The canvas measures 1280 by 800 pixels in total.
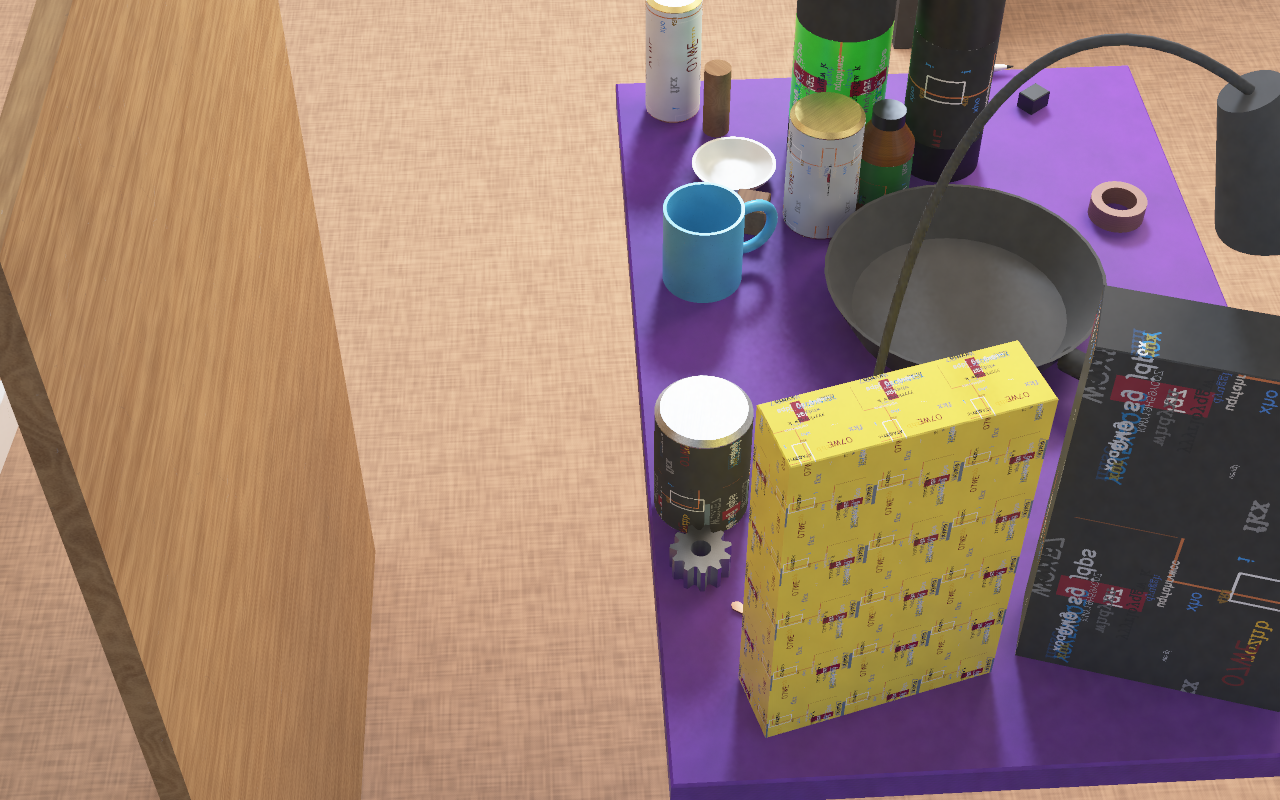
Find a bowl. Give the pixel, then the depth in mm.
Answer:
(734, 163), 1682 mm

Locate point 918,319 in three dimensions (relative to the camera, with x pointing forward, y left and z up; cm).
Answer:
(153.5, -24.1, 7.0)

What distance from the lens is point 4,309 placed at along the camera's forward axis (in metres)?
0.853

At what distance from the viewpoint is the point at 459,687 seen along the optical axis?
216.2 centimetres

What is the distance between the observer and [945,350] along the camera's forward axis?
150.8cm

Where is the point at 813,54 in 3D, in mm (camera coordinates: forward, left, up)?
(1581, -155, 308)

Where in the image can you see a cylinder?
(716, 98)

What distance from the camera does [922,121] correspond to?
162.7 cm

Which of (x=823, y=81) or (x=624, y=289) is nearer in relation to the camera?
(x=823, y=81)

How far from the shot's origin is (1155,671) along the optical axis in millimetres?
1266

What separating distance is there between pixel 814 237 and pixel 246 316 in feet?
1.675

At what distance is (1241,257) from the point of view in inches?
106.17

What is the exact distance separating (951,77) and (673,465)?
1.622 ft

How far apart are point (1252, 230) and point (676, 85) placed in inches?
28.56

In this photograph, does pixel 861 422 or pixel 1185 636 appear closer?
pixel 861 422

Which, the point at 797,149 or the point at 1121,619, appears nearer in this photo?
the point at 1121,619

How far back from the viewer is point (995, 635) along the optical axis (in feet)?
4.105

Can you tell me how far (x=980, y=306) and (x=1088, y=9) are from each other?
1788 millimetres

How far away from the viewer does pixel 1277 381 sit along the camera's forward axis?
3.433ft
